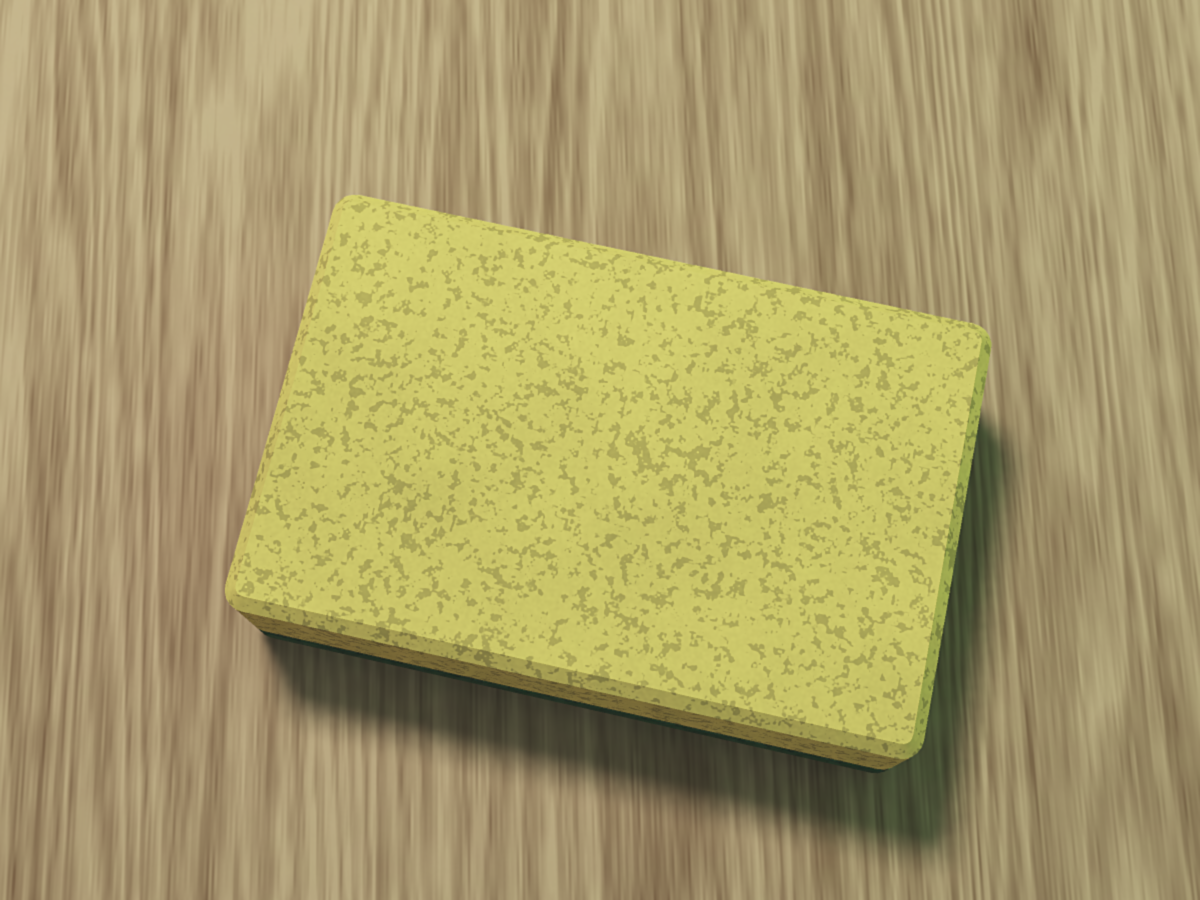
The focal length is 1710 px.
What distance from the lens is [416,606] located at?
0.257 meters

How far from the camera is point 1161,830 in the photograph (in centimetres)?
27.5

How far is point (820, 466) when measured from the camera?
26.2cm

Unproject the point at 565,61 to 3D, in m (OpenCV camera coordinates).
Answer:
(-0.006, -0.071, 0.311)

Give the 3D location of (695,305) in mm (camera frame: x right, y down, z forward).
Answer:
(15, -23, 269)

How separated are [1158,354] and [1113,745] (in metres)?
0.068

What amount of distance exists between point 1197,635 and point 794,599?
75 mm

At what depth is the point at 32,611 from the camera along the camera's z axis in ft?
0.933

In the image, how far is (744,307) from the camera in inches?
10.60

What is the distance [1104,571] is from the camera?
0.286 metres

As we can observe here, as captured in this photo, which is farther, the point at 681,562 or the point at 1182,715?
the point at 1182,715

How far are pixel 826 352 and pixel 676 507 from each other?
3.4 cm

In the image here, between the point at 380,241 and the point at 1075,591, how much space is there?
12.8 centimetres

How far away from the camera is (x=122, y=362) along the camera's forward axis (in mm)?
296

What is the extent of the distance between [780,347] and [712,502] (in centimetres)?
2.7

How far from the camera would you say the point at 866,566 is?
25.8 centimetres

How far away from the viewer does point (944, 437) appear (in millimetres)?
264

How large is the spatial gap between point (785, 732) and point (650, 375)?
5.8cm

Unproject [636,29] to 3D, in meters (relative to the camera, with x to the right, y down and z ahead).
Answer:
(0.007, -0.077, 0.313)

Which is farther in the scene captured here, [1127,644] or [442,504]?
[1127,644]
